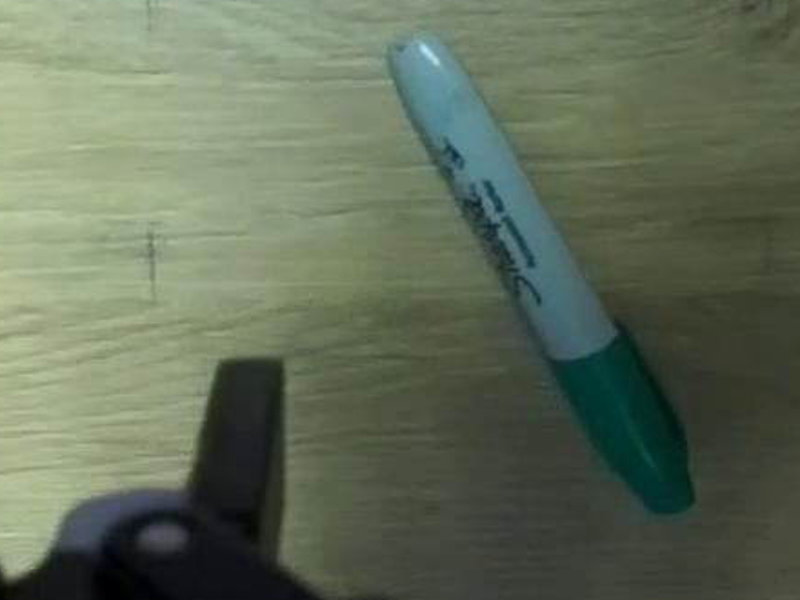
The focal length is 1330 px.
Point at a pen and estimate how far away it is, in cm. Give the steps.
Position in the image: (542, 277)
Edges: (410, 37), (681, 511)
Span in pixels = √((681 - 410)² + (511 - 37)²) = 546 px
Actual span ≈ 14.0 cm
Distance = focal length · actual span / span in pixels = 1330 · 14.0 / 546 = 34.1 cm
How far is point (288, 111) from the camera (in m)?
0.32
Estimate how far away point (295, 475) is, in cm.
35.7
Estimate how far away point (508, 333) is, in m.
0.34
